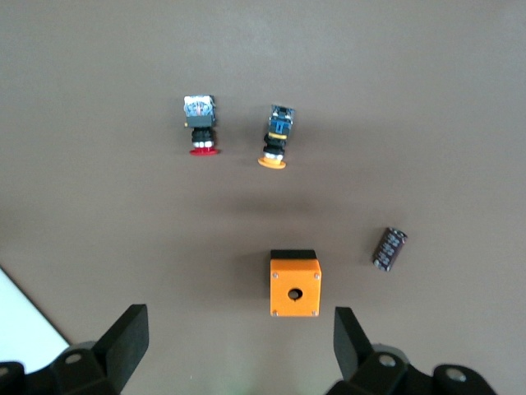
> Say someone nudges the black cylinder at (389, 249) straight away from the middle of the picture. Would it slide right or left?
right
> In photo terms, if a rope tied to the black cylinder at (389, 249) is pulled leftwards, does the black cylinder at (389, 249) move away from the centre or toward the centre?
toward the centre
